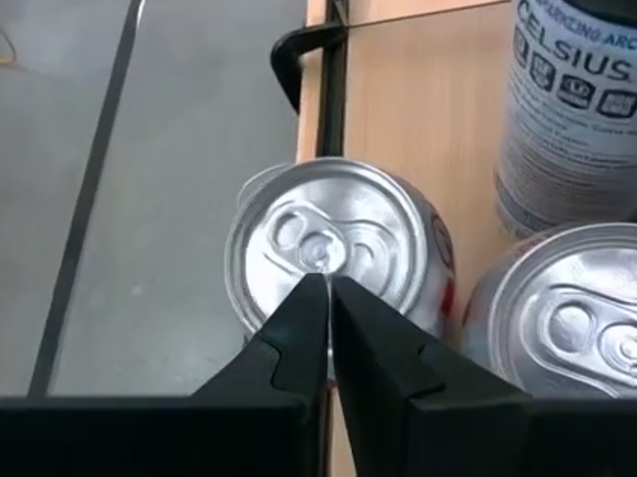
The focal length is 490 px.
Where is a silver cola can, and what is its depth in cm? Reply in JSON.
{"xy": [334, 219], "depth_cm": 12.3}
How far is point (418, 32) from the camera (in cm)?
28.5
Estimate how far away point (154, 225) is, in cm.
152.6
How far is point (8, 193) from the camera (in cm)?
178.5
